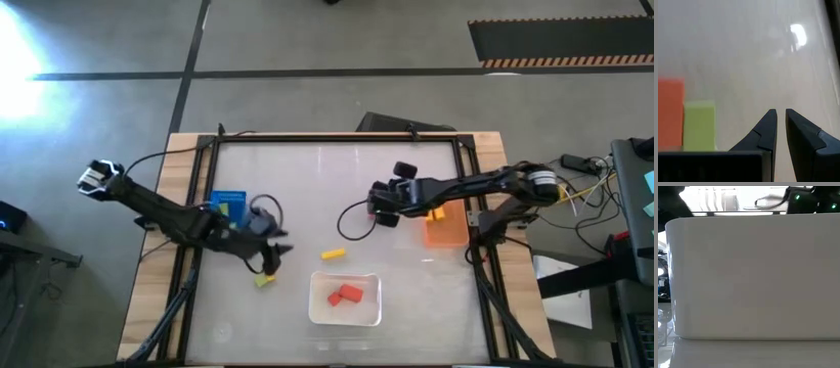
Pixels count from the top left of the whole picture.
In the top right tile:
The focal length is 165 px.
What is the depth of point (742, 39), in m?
0.196
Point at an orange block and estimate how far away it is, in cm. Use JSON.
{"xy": [662, 114], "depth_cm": 13.8}
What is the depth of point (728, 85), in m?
0.185
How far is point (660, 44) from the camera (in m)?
0.149
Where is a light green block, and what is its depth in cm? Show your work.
Pixel: (699, 124)
Opposite edges: (683, 125), (715, 125)
Apparent size = 715 − 683 = 32 px
Physical size ≈ 2.8 cm
Distance = focal length × physical size / apparent size = 165 × 2.8 / 32 = 14.4 cm
